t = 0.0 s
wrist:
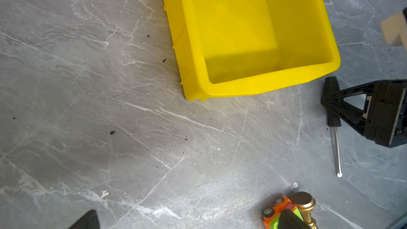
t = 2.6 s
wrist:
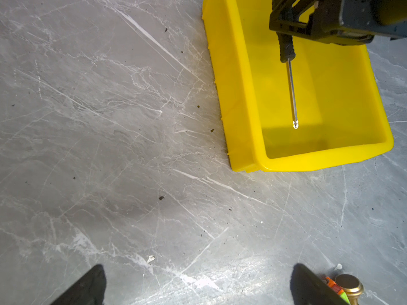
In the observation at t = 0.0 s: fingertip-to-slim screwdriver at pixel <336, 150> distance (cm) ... 30.2
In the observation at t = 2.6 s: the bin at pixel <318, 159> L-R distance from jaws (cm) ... 11.2 right
